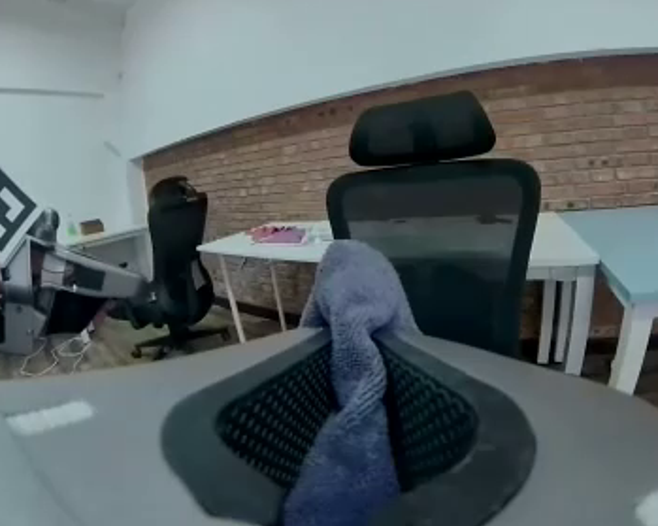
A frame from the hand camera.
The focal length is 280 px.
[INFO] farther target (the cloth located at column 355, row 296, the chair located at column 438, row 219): the chair
